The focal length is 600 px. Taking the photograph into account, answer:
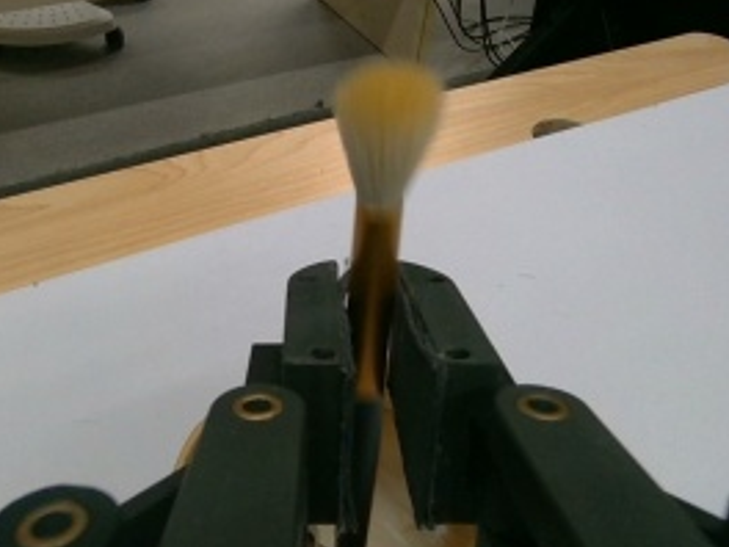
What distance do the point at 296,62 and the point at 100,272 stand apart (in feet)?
4.850

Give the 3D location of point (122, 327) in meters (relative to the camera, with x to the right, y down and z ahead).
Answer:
(-0.104, 0.023, 0.248)

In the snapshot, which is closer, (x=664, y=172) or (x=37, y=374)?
(x=37, y=374)

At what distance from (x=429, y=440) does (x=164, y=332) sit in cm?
19.2

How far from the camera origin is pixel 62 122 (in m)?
1.331

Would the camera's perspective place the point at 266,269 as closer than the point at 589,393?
No

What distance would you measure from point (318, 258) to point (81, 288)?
0.365 ft

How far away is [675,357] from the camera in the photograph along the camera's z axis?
0.272 metres

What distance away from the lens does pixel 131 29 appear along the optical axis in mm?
1676

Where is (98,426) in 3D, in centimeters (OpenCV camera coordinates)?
(-10.1, 5.8, 21.6)

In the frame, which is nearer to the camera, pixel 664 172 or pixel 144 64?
pixel 664 172

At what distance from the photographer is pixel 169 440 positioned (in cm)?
21.5

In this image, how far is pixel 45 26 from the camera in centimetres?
142.2

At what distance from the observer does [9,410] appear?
0.215 meters

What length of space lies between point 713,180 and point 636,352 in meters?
0.158

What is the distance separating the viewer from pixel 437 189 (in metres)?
0.339

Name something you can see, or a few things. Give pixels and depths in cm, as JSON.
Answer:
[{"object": "brush", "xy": [376, 233], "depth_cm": 9.3}]

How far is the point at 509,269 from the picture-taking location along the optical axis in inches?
11.81
